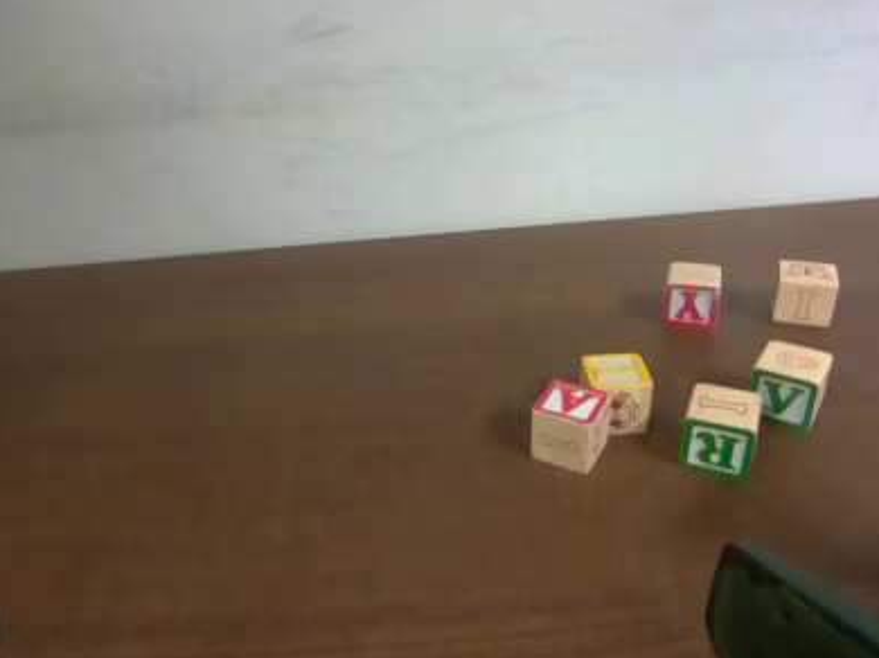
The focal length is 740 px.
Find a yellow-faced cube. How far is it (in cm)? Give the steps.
Pixel: (808, 294)
Opposite edges: (802, 322), (810, 262)
Span in the image = √((810 − 802)² + (322 − 262)²) = 61 px
True span ≈ 3.7 cm
Depth = focal length × true span ÷ span in the image = 740 × 3.7 ÷ 61 = 44.9 cm
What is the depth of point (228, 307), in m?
0.552
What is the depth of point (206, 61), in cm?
57.3
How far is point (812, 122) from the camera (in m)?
0.576
